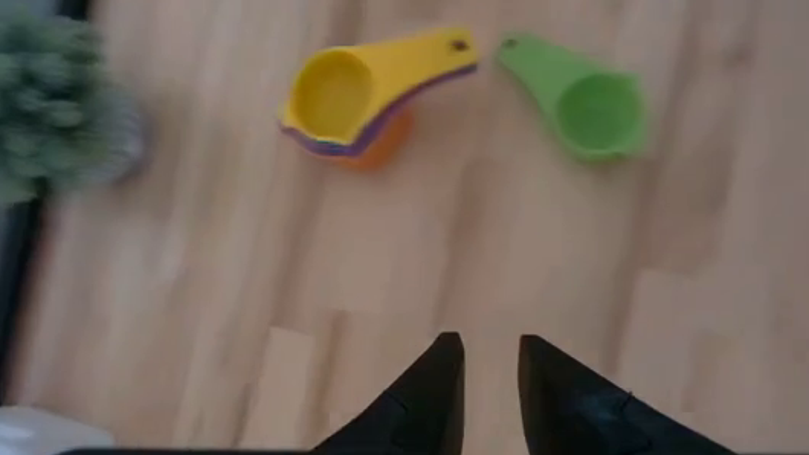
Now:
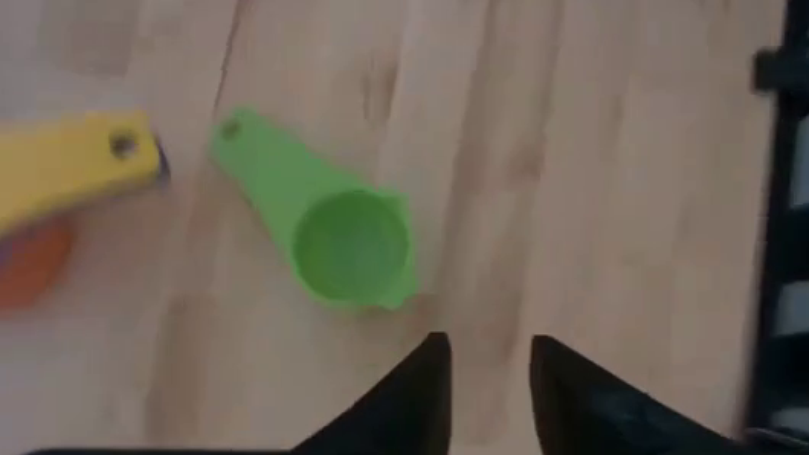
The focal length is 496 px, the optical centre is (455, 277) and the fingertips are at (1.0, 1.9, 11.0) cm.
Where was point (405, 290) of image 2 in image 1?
[636, 145]
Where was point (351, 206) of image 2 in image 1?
[597, 85]
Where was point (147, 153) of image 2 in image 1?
[473, 51]
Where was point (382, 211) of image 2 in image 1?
[619, 88]
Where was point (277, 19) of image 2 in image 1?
out of view
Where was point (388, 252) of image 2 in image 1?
[623, 117]
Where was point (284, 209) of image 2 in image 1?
[549, 88]
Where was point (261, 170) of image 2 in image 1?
[534, 65]
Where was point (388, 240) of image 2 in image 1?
[624, 107]
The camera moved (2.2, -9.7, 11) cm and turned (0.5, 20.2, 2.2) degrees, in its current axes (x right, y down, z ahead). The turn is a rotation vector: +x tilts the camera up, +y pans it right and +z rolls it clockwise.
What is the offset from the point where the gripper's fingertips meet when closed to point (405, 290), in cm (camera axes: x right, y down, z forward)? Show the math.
Same point in image 1: (636, 145)
Lens distortion: small
Corrected for the turn = (636, 145) rotated by (-0.5, -20.2, -2.2) degrees = (449, 154)
Parallax in y = 154 − 290 = -136 px
Pixels from centre = 154 − 277 = -123 px
Depth = (focal length × move down − pixels from centre × move ahead) ÷ parallax = (496 × (-9.7) − (-123) × 11) ÷ (-136) = (-4811.2 − (-1353)) ÷ (-136) = -3458.2 ÷ (-136) = 25.4 cm
Right of the camera = (x − centre x) × depth ÷ focal length = (405 − 455) × 25.4 ÷ 496 = -2.6 cm
Down from the camera = (y − centre y) × depth ÷ focal length = (290 − 277) × 25.4 ÷ 496 = 0.7 cm
Offset = (right, down, depth) − fingertips = (-2.6, 0.7, 25.4) − (1.0, 1.9, 11.0) = (-3.6, -1.2, 14.4) cm
Between the fingers? no
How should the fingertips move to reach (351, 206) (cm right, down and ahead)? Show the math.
Same point in image 1: (597, 85)
Lens distortion: small
Corrected for the turn = (597, 85) rotated by (-0.5, -20.2, -2.2) degrees = (411, 95)
Parallax in y = 95 − 206 = -111 px
Pixels from centre = 95 − 277 = -182 px
Depth = (focal length × move down − pixels from centre × move ahead) ÷ parallax = (496 × (-9.7) − (-182) × 11) ÷ (-111) = (-4811.2 − (-2002)) ÷ (-111) = -2809.2 ÷ (-111) = 25.3 cm
Right of the camera = (x − centre x) × depth ÷ focal length = (351 − 455) × 25.3 ÷ 496 = -5.3 cm
Down from the camera = (y − centre y) × depth ÷ focal length = (206 − 277) × 25.3 ÷ 496 = -3.6 cm
Offset = (right, down, depth) − fingertips = (-5.3, -3.6, 25.3) − (1.0, 1.9, 11.0) = (-6.3, -5.5, 14.3) cm
Between the fingers? no
